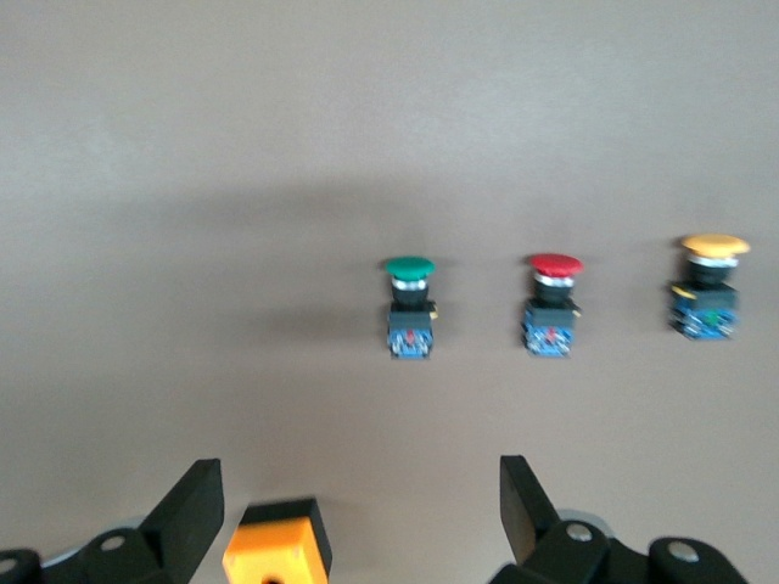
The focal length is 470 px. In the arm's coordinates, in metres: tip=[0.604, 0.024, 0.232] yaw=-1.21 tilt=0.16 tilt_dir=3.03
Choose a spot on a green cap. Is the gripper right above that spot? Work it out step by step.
Green cap: at (409, 268)
Spot straight below the gripper: (396, 299)
Offset right in the image: about 0.010 m
Offset up in the image: about 0.025 m
Image right, in the arm's axes = (cos(yaw), sin(yaw)) = (cos(-1.21), sin(-1.21)) = (0.353, -0.936)
Image up, in the arm's axes = (-sin(yaw), cos(yaw)) = (0.936, 0.353)
Move = offset right * image right + offset up * image up = 0.010 * (0.353, -0.936) + 0.025 * (0.936, 0.353) = (0.027, -0.001) m
Target = tip + move = (0.604, 0.024) + (0.027, -0.001) = (0.631, 0.023) m
Distance to move = sqrt(0.027^2 + (-0.001)^2) = 0.027 m
Lined up (within 0.02 m)? 0.027 >= 0.02, so no
